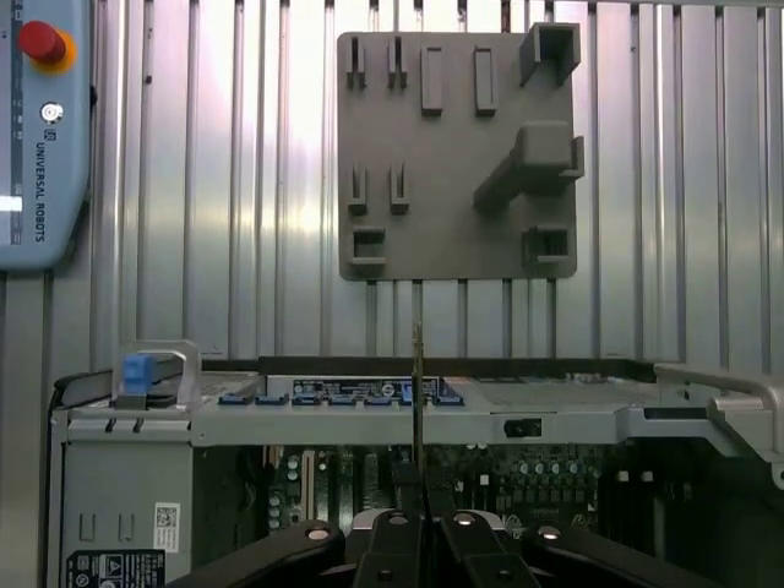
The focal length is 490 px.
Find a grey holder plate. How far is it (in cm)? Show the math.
Location: (461, 152)
Endpoints: (460, 33), (460, 278)
Span in pixels = 278 − 33 = 245 px
Real span ≈ 21.7 cm
Depth = focal length × real span / span in pixels = 490 × 21.7 / 245 = 43.4 cm
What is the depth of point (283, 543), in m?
0.10
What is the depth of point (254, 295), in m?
0.42
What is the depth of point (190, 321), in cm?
41.7
